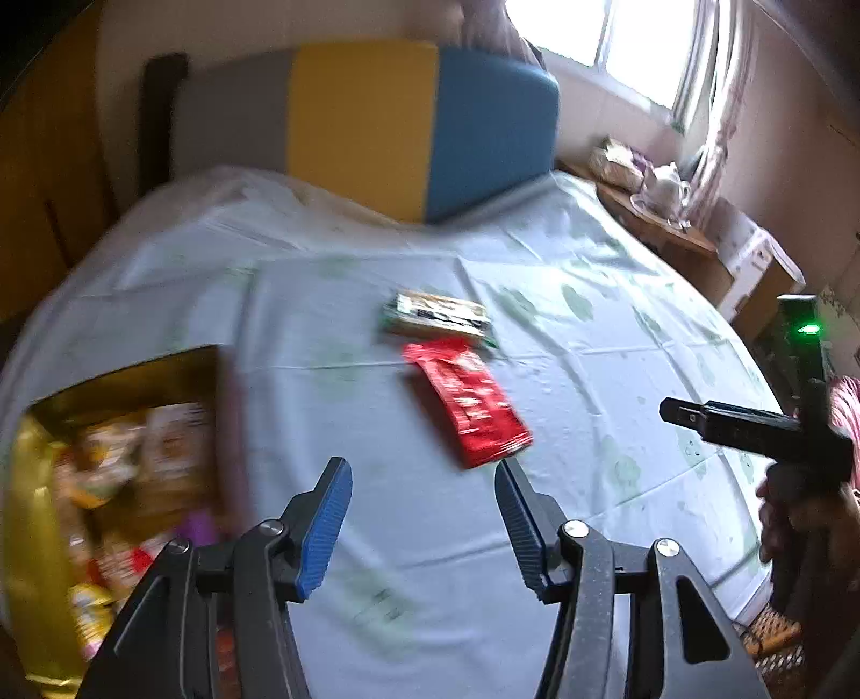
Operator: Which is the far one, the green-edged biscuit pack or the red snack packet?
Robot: The green-edged biscuit pack
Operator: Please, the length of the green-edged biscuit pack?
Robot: 10.7 cm
